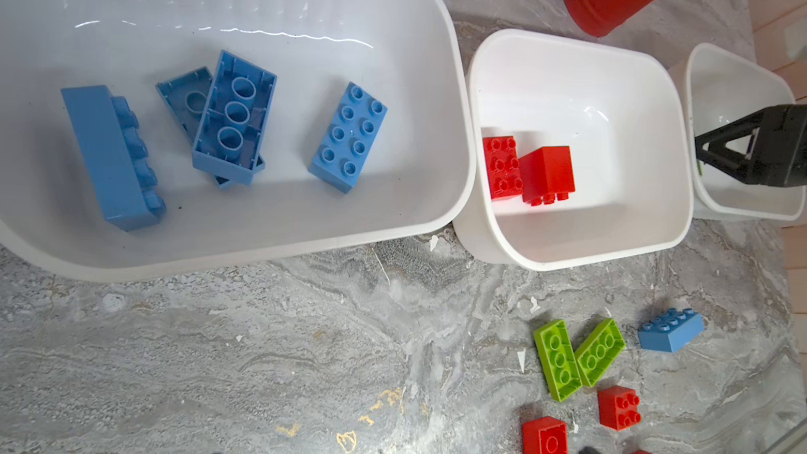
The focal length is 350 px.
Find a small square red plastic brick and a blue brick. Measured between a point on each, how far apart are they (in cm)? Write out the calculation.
Small square red plastic brick: pixel (619, 400), depth ~ 33.5 cm
Blue brick: pixel (105, 122), depth ~ 17.6 cm
Offset across the image ~ 40.6 cm
Depth offset = 33.5 - 17.6 = 15.9 cm
Straight-line distance = sqrt(offset across the image**2 + depth offset**2) = sqrt(40.6**2 + 15.9**2) = 43.6 cm
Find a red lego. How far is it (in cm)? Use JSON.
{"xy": [546, 448], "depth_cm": 29.1}
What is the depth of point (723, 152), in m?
0.36
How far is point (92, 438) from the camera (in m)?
0.19
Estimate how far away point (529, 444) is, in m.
0.30
